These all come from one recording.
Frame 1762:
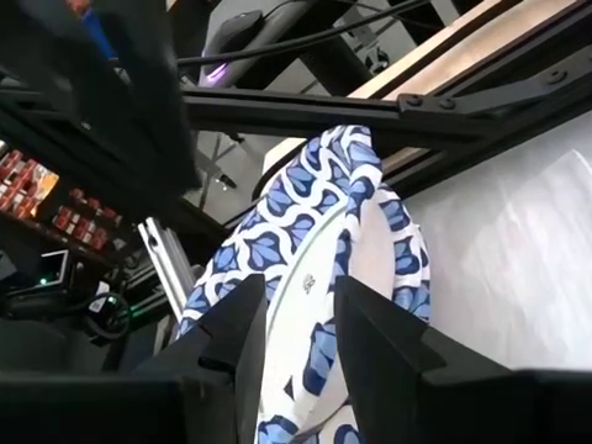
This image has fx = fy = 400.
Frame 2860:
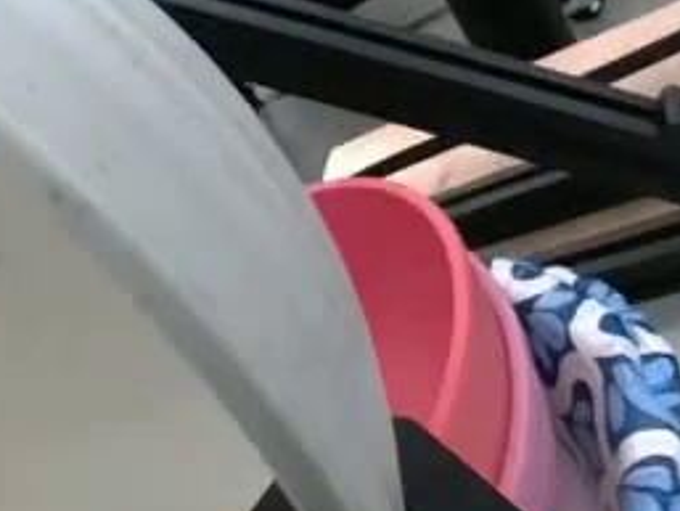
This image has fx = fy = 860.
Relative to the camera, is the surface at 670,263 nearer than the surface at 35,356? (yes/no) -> no
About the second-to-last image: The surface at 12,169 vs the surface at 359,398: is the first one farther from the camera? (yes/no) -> yes
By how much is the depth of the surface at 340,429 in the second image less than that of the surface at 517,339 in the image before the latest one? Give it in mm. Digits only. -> 140
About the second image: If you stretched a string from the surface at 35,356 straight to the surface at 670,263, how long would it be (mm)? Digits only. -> 230
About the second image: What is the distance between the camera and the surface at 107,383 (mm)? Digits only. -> 122
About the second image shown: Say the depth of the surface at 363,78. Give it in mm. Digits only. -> 265
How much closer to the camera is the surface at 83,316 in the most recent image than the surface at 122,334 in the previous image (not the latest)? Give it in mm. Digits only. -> 356
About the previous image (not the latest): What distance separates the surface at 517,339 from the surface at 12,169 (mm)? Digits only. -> 3127
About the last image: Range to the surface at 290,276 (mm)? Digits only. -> 74
